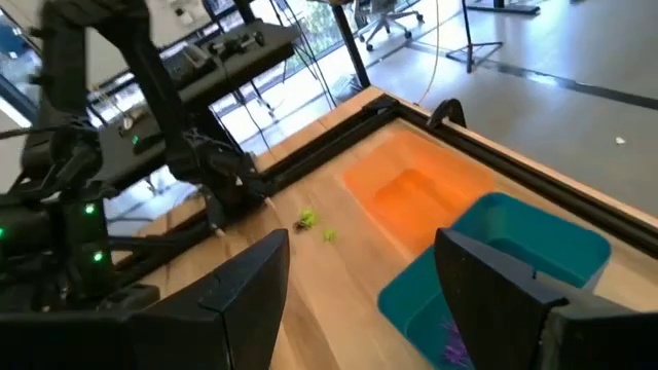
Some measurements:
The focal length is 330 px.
The additional distance from the camera to pixel (195, 50), beyond pixel (124, 284), is 44.6 centimeters.
Measured in 3D, the distance from pixel (609, 57) to pixel (124, 284) is 251.3 centimeters.
Given pixel (137, 172) and pixel (340, 224), the farther one from the lens is pixel (137, 172).
The camera is separated from pixel (609, 57) by 189.2 centimeters.
In terms of distance to the camera, between pixel (505, 109) and pixel (436, 156) the larger belongs to pixel (505, 109).
